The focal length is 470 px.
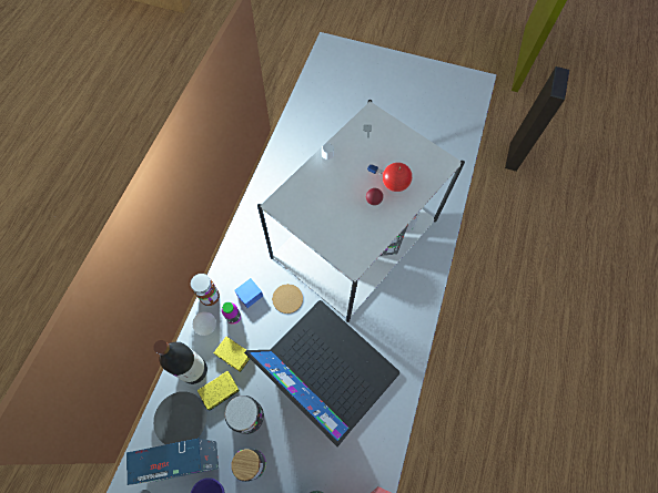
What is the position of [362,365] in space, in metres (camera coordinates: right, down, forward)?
(0.093, 0.331, 1.314)

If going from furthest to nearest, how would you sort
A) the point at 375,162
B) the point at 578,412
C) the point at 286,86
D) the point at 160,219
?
the point at 286,86
the point at 578,412
the point at 160,219
the point at 375,162

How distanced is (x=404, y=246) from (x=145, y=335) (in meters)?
1.059

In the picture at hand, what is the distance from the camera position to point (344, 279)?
141.8 centimetres

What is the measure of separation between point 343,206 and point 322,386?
50.0 cm

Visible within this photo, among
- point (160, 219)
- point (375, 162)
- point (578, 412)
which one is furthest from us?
point (578, 412)

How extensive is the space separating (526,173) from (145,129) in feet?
6.724

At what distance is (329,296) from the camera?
1.396 metres

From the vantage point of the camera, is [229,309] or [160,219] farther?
[160,219]

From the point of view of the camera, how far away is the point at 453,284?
2.217 meters

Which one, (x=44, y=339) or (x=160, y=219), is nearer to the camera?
(x=44, y=339)

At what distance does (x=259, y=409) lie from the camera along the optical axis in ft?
3.885

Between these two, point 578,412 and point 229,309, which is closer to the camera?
point 229,309

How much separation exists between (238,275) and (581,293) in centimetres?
165.4

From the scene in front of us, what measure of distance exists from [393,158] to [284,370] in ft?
2.054

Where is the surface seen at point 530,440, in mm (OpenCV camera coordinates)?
(828, 797, 1939)

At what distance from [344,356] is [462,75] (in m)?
1.145

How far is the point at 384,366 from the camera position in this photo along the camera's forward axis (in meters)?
1.314

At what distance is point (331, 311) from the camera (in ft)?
4.515

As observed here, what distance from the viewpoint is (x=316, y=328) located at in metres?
1.355

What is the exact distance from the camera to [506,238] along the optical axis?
7.609 feet

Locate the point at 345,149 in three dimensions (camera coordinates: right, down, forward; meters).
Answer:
(0.044, -0.255, 1.236)

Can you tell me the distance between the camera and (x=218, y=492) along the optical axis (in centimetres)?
118.4
